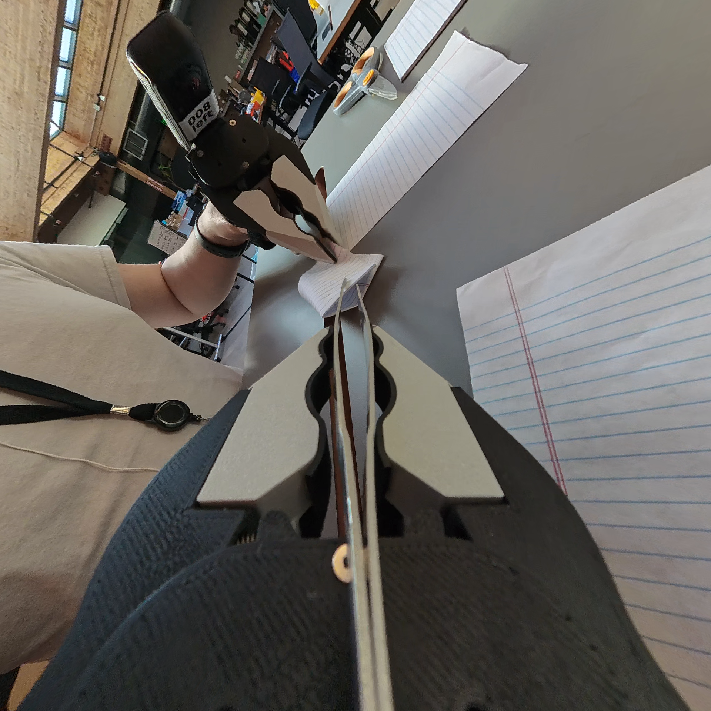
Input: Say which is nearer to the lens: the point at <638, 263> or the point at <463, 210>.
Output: the point at <638, 263>
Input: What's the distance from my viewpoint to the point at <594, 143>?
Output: 134 millimetres
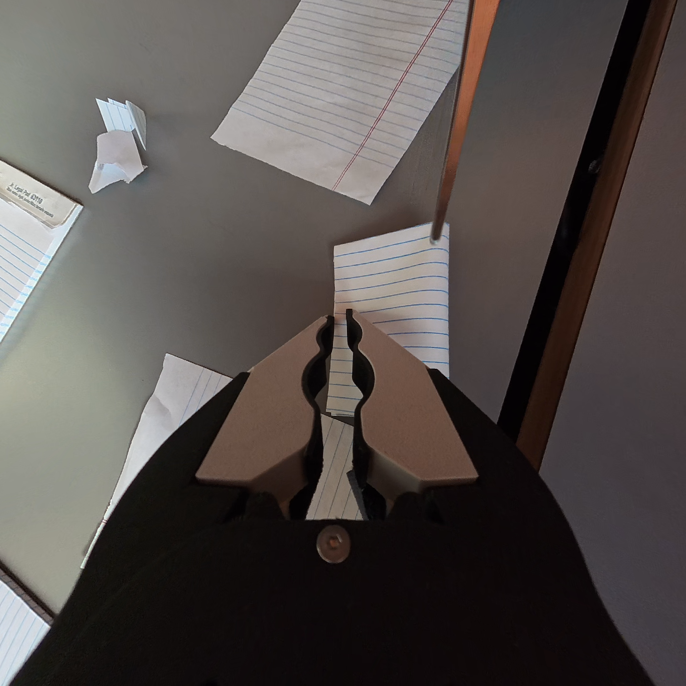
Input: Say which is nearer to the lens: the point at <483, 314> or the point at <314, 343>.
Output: the point at <314, 343>
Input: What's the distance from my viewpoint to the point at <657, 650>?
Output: 107 millimetres
